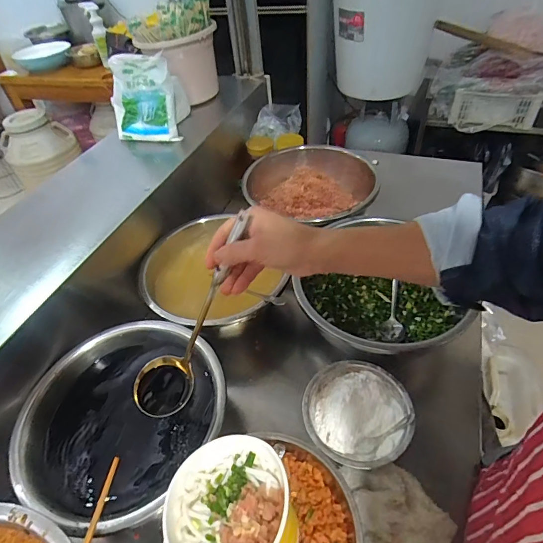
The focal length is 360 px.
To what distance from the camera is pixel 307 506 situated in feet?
1.398

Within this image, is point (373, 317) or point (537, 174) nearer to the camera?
point (373, 317)

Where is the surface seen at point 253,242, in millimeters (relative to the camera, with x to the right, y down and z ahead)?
(-17, -27, 341)

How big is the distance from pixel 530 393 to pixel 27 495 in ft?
3.519

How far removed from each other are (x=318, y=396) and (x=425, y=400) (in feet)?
1.308

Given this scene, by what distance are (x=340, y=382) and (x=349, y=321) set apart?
141 millimetres

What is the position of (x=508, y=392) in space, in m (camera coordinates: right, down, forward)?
(0.635, 0.324, 0.972)

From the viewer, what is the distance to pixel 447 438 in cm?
81.0

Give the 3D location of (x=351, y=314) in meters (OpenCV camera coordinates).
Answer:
(0.147, 0.078, 0.665)

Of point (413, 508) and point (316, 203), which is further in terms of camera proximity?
point (316, 203)

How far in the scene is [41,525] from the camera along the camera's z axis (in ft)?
1.188

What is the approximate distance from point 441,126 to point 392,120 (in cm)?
22.9

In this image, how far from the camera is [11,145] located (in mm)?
2056

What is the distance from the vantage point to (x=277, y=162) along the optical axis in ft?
2.976

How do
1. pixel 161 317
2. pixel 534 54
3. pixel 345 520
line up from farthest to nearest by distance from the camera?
1. pixel 534 54
2. pixel 161 317
3. pixel 345 520

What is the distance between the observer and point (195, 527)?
32.9cm

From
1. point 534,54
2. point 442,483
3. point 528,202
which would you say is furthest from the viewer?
point 534,54

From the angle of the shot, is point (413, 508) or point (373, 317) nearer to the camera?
point (413, 508)

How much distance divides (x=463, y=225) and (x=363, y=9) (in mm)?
1444

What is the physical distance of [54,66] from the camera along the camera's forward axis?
6.338 feet

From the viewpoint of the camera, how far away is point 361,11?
1.414 m

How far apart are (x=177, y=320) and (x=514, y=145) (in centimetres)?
185.9

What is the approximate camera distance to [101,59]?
1949 mm
